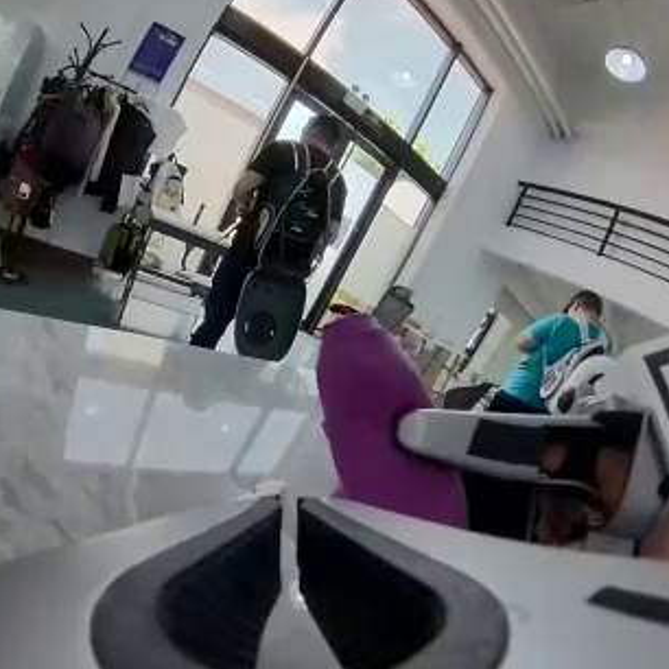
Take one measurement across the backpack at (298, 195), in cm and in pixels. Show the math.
Physical size ~ 53.4 cm
Edges: (284, 267), (308, 149)
Size in the image = sqrt((308 - 284)**2 + (267 - 149)**2) = 120 px
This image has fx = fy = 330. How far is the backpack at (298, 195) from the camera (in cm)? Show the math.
Depth = focal length * physical size / size in the image = 330 * 53.4 / 120 = 146.8 cm
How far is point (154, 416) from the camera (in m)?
0.374
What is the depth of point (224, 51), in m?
2.556
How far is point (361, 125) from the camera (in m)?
3.372
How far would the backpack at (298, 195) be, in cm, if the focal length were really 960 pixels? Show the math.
Depth = focal length * physical size / size in the image = 960 * 53.4 / 120 = 427.2 cm
